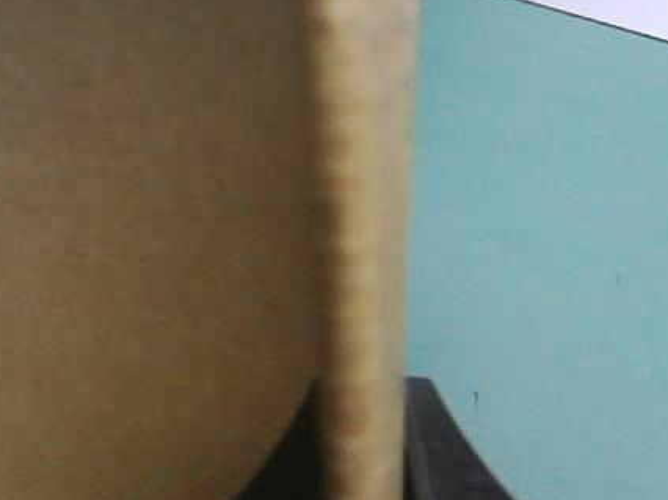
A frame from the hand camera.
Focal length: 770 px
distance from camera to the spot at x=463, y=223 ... 38 centimeters.
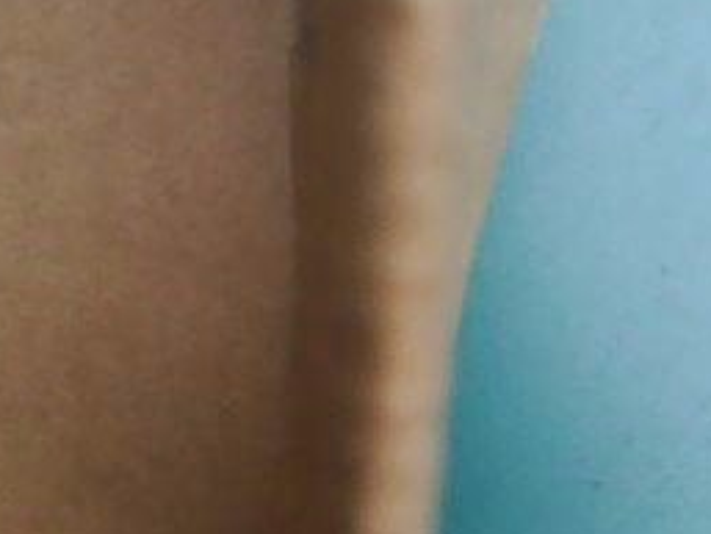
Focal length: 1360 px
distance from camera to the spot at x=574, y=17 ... 25 centimeters.
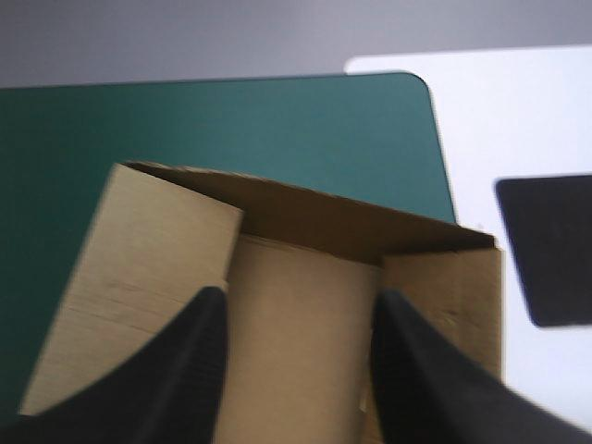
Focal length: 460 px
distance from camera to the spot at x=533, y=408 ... 7 centimeters.
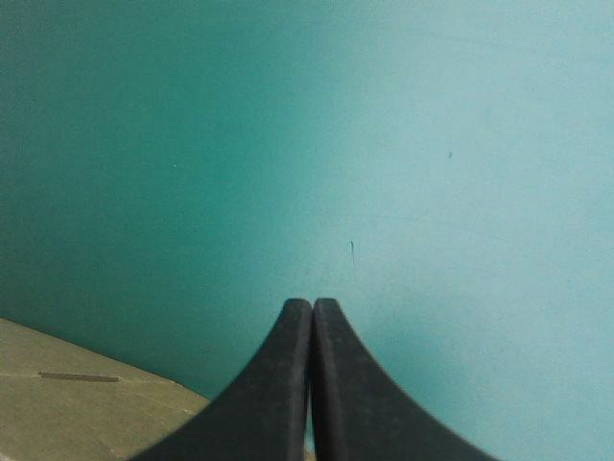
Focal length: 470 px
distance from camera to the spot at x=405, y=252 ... 31 centimeters.
